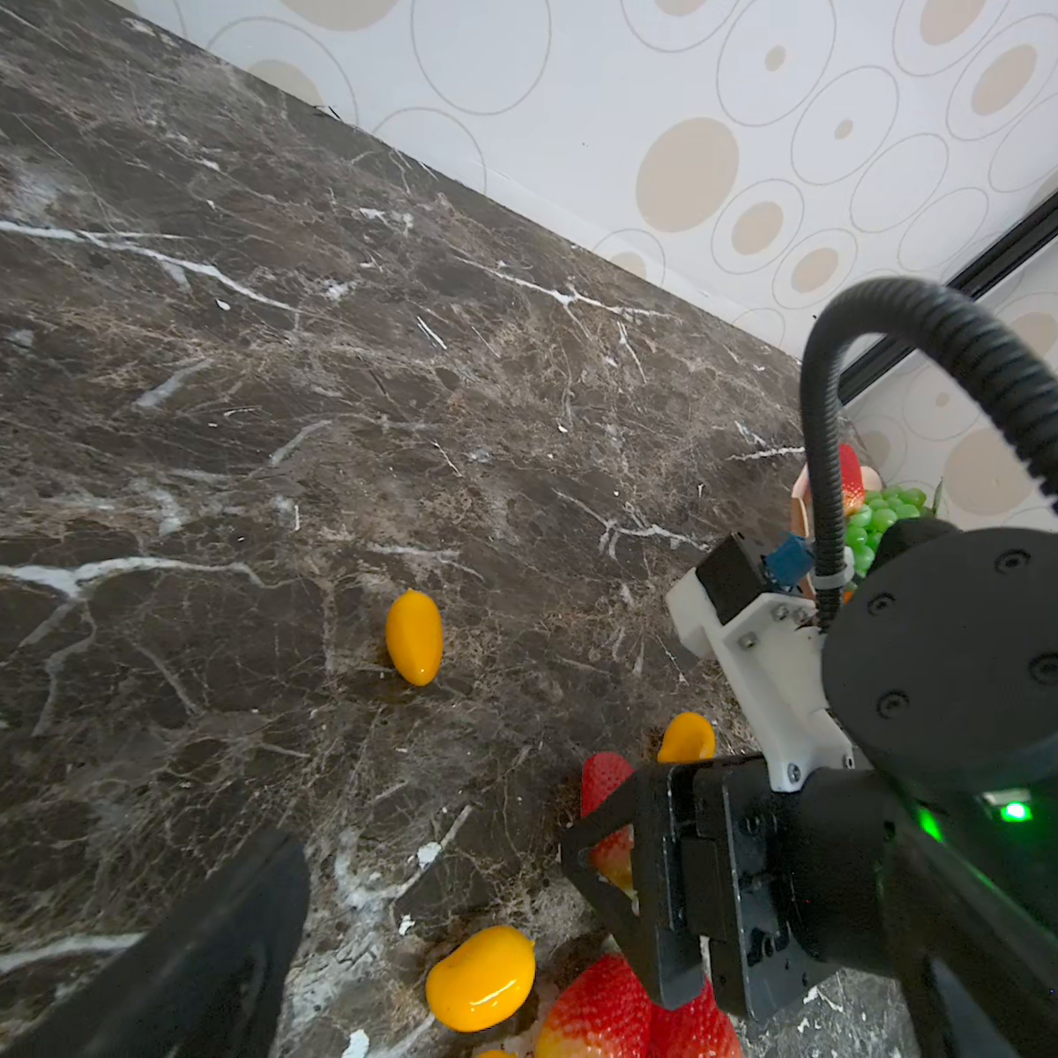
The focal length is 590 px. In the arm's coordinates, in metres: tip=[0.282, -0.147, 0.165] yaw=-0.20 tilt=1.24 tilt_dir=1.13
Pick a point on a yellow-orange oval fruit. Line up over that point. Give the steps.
Yellow-orange oval fruit: pixel (480, 982)
Going straight down, the gripper lands at: (304, 972)
Gap right in the image ≈ 0.054 m
Gap up in the image ≈ -0.001 m
Image right, in the arm's axes = (cos(yaw), sin(yaw)) = (cos(-0.20), sin(-0.20)) = (0.980, -0.199)
Image up, in the arm's axes = (-sin(yaw), cos(yaw)) = (0.199, 0.980)
Move = gap right × image right + gap up × image up = 0.054 × (0.980, -0.199) + (-0.001) × (0.199, 0.980) = (0.053, -0.012) m
Goal = tip + move = (0.282, -0.147) + (0.053, -0.012) = (0.335, -0.159) m
Length of the move = √(0.053² + (-0.012)²) = 0.054 m
Lined up to begin with (within 0.02 m)? 0.054 ≥ 0.02, so no
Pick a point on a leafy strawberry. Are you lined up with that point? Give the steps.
Leafy strawberry: pixel (603, 1011)
Going straight down, the gripper lands at: (304, 972)
Gap right in the image ≈ 0.100 m
Gap up in the image ≈ -0.008 m
Image right, in the arm's axes = (cos(yaw), sin(yaw)) = (cos(-0.20), sin(-0.20)) = (0.980, -0.199)
Image up, in the arm's axes = (-sin(yaw), cos(yaw)) = (0.199, 0.980)
Move = gap right × image right + gap up × image up = 0.100 × (0.980, -0.199) + (-0.008) × (0.199, 0.980) = (0.096, -0.028) m
Goal = tip + move = (0.282, -0.147) + (0.096, -0.028) = (0.378, -0.175) m
Length of the move = √(0.096² + (-0.028)²) = 0.100 m
Lined up (within 0.02 m)? 0.100 ≥ 0.02, so no
